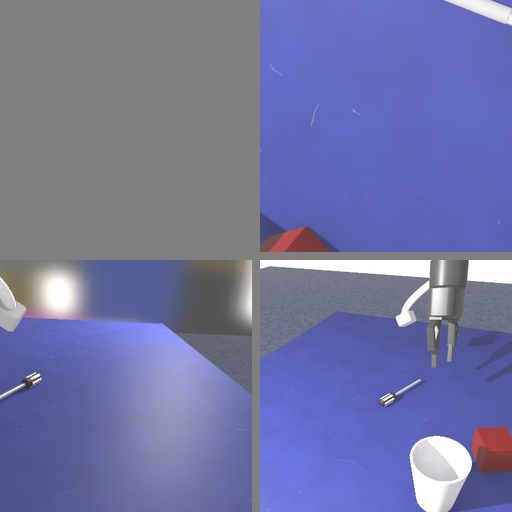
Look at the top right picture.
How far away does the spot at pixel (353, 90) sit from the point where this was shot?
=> 17.8 cm
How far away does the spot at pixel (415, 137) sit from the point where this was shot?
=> 17.6 cm
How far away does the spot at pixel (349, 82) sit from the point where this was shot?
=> 17.7 cm
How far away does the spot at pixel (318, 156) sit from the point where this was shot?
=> 21.8 cm
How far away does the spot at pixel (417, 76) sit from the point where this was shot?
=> 15.6 cm
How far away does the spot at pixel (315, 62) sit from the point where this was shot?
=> 18.0 cm
